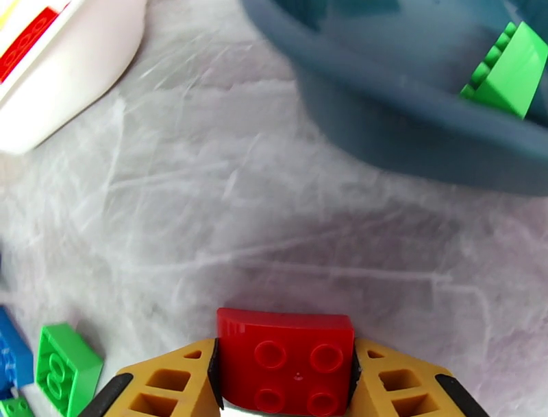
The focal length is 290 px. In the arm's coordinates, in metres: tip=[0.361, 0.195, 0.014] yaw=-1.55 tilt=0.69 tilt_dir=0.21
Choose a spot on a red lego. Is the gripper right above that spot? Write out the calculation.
Red lego: pixel (285, 343)
Where the gripper would land: (287, 353)
Gap right in the image: about 0.001 m
Gap up in the image: about 0.007 m
Image right, in the arm's axes = (cos(yaw), sin(yaw)) = (cos(-1.55), sin(-1.55)) = (0.021, -1.000)
Image up, in the arm's axes = (-sin(yaw), cos(yaw)) = (1.000, 0.021)
Move = gap right * image right + gap up * image up = 0.001 * (0.021, -1.000) + 0.007 * (1.000, 0.021) = (0.007, -0.001) m
New position = tip + move = (0.361, 0.195) + (0.007, -0.001) = (0.368, 0.194) m
Distance to move = sqrt(0.007^2 + (-0.001)^2) = 0.007 m
Lined up (within 0.02 m)? 0.007 < 0.02, so yes
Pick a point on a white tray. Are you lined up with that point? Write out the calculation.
White tray: pixel (62, 75)
Where the gripper would land: (287, 353)
Gap right in the image: about -0.102 m
Gap up in the image: about 0.111 m
Image right, in the arm's axes = (cos(yaw), sin(yaw)) = (cos(-1.55), sin(-1.55)) = (0.021, -1.000)
Image up, in the arm's axes = (-sin(yaw), cos(yaw)) = (1.000, 0.021)
Move = gap right * image right + gap up * image up = -0.102 * (0.021, -1.000) + 0.111 * (1.000, 0.021) = (0.109, 0.104) m
New position = tip + move = (0.361, 0.195) + (0.109, 0.104) = (0.470, 0.299) m
Distance to move = sqrt(0.109^2 + 0.104^2) = 0.151 m
Lined up (within 0.02 m)? 0.151 >= 0.02, so no
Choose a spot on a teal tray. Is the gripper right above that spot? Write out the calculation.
Teal tray: pixel (411, 137)
Where the gripper would land: (287, 353)
Gap right in the image: about 0.033 m
Gap up in the image: about 0.057 m
Image right, in the arm's axes = (cos(yaw), sin(yaw)) = (cos(-1.55), sin(-1.55)) = (0.021, -1.000)
Image up, in the arm's axes = (-sin(yaw), cos(yaw)) = (1.000, 0.021)
Move = gap right * image right + gap up * image up = 0.033 * (0.021, -1.000) + 0.057 * (1.000, 0.021) = (0.058, -0.032) m
New position = tip + move = (0.361, 0.195) + (0.058, -0.032) = (0.419, 0.163) m
Distance to move = sqrt(0.058^2 + (-0.032)^2) = 0.066 m
Lined up (within 0.02 m)? 0.066 >= 0.02, so no
